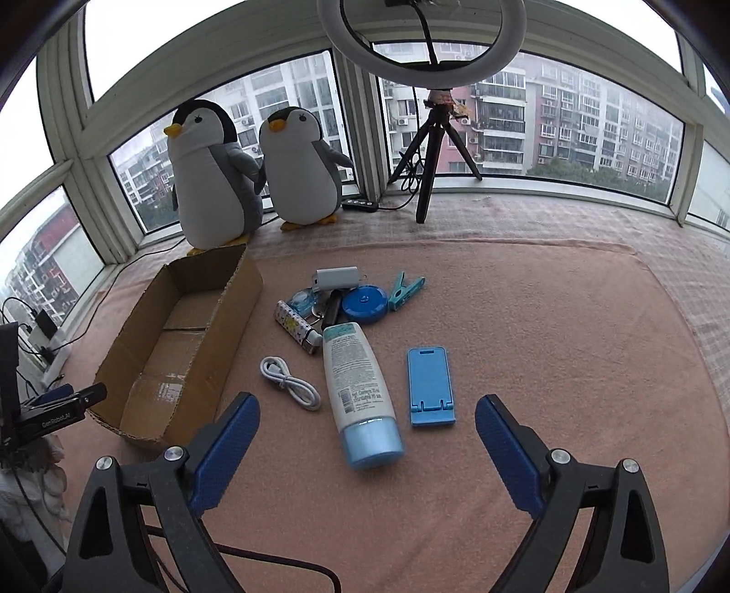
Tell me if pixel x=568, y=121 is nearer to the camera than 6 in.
no
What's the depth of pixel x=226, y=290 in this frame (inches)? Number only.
10.7
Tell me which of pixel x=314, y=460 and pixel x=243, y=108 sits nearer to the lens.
pixel x=314, y=460
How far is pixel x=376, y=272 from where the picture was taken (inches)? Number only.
14.1
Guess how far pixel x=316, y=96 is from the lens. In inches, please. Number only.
15.8
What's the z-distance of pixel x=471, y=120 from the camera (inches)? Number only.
16.5
